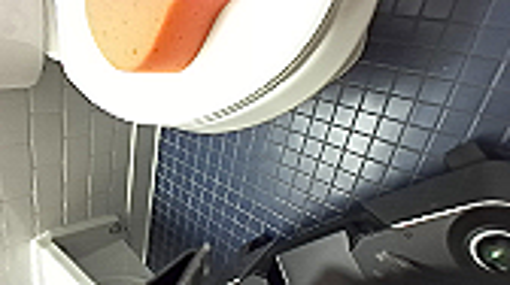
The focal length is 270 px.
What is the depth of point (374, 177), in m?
0.633
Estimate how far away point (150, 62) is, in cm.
24.9
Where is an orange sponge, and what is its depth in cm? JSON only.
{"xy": [150, 31], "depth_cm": 23.2}
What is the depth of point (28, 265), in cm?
83.4
